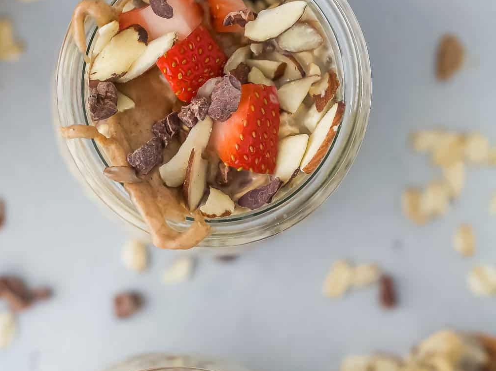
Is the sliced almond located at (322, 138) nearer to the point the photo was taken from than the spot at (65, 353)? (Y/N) Y.
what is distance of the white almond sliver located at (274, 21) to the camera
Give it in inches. 11.6 inches.
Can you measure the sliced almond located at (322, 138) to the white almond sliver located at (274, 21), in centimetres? 3.4 centimetres.
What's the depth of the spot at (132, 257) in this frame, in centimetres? 34.5 centimetres.
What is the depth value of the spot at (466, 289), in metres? 0.346 metres.
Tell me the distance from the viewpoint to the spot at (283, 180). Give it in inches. 11.8 inches.
